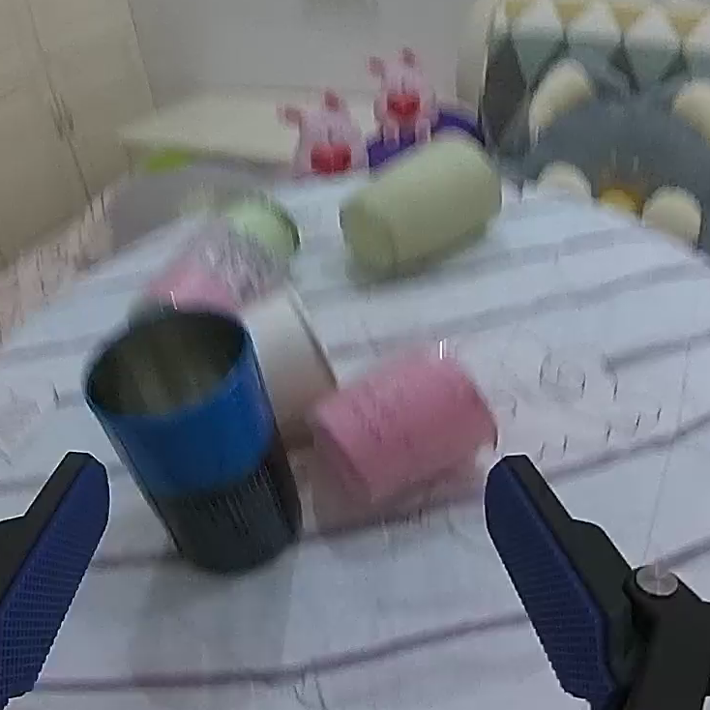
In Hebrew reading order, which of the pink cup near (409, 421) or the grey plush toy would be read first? The grey plush toy
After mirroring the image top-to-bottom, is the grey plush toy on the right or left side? Right
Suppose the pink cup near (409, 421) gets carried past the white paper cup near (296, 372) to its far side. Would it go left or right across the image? Left
